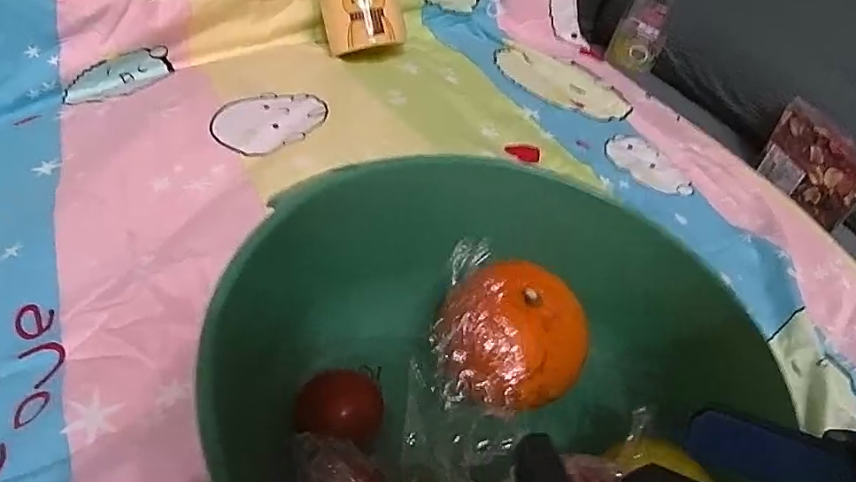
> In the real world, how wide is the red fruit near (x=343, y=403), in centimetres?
3 centimetres
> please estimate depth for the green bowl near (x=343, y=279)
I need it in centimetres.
21 centimetres
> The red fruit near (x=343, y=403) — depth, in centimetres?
20 centimetres
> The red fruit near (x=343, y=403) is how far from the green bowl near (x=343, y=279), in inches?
2 inches
